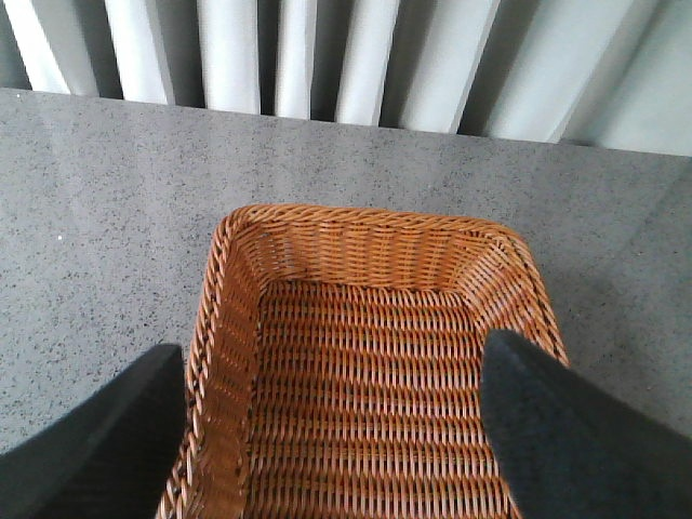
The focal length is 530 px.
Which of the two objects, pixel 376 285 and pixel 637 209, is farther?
pixel 637 209

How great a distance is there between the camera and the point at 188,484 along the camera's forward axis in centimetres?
27.6

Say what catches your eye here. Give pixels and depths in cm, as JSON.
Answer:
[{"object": "brown wicker basket", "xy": [227, 281], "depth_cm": 37.1}]

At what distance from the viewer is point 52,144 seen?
524 millimetres

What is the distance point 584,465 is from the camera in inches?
2.90

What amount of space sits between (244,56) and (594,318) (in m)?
0.42

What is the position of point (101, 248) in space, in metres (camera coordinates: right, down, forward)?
(-0.206, 0.010, 0.448)

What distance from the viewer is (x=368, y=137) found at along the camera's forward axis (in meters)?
0.60

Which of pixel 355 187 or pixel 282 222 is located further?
pixel 355 187

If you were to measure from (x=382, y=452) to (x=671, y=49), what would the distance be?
50.5 centimetres

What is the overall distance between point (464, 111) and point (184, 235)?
0.36 meters

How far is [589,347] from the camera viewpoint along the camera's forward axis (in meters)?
0.45

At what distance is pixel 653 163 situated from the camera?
63.7 cm

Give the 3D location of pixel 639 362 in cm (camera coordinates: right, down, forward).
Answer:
(24.3, 10.5, 44.3)

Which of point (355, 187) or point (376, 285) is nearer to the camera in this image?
point (376, 285)

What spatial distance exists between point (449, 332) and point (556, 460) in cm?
34.5

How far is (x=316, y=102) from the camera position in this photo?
0.61 meters

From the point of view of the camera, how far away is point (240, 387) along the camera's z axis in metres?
0.36
